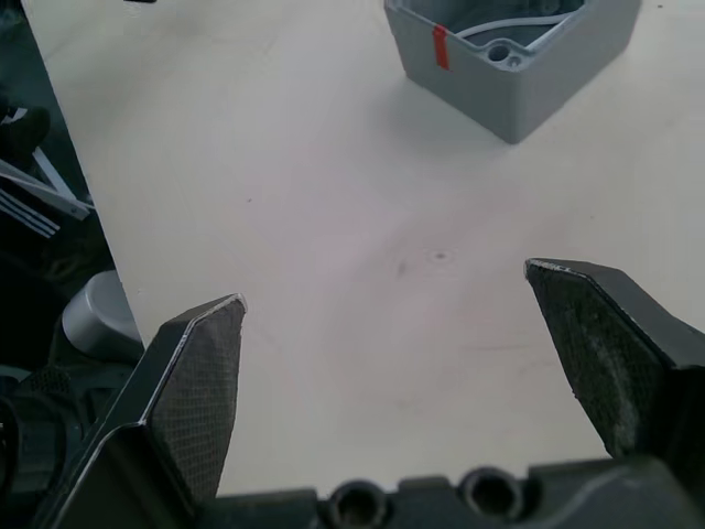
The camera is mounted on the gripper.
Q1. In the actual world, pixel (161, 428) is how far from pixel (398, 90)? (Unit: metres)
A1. 0.220

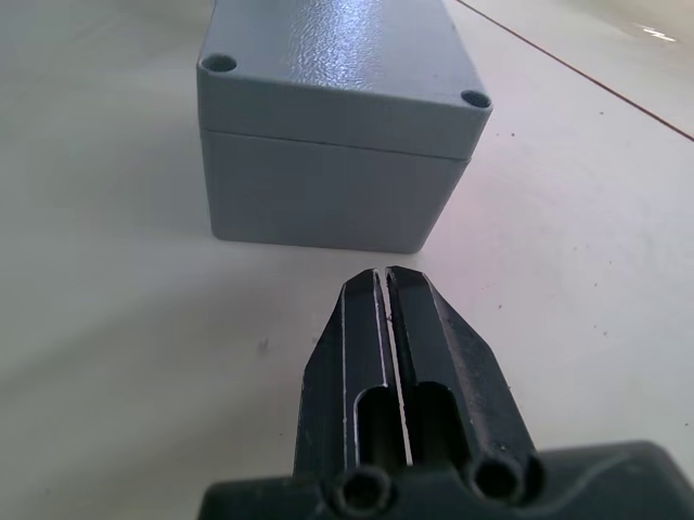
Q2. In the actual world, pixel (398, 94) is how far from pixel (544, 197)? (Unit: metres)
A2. 0.114

